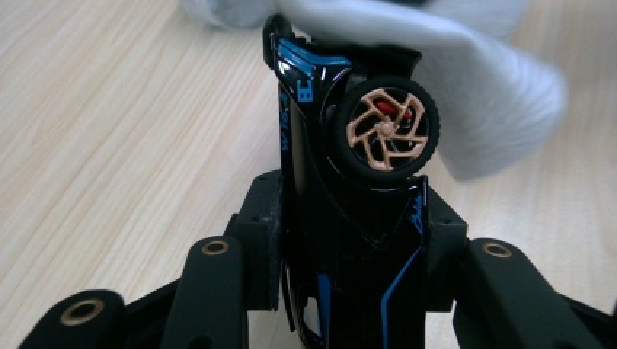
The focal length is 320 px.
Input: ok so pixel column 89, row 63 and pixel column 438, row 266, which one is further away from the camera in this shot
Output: pixel column 89, row 63
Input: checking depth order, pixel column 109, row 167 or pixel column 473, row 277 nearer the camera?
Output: pixel column 473, row 277
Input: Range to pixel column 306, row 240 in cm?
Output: 8.2
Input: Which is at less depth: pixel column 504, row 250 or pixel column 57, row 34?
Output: pixel column 504, row 250
